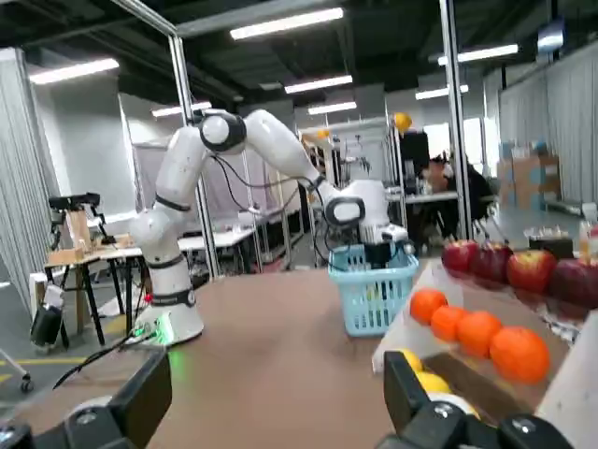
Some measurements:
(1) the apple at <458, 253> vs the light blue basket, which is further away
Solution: The light blue basket
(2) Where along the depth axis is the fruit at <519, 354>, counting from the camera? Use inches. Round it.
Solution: Around 20 in
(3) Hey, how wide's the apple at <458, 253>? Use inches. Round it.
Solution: Around 2 in
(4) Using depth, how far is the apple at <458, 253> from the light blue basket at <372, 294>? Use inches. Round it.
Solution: Around 10 in
